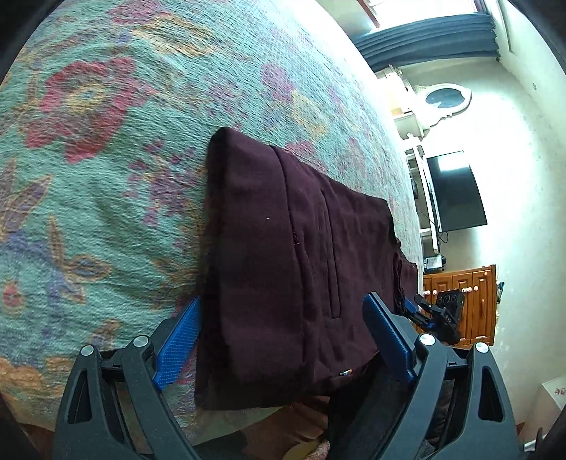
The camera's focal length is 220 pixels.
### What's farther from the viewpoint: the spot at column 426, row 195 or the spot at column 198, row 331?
spot at column 426, row 195

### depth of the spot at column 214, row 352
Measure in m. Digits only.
0.10

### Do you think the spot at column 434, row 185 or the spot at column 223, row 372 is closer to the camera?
spot at column 223, row 372

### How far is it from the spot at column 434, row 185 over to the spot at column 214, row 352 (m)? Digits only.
2.21

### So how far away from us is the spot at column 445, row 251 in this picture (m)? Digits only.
1.63

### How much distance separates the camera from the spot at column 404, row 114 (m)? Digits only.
1.76

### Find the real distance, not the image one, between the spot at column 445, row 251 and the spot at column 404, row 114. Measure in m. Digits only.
1.46

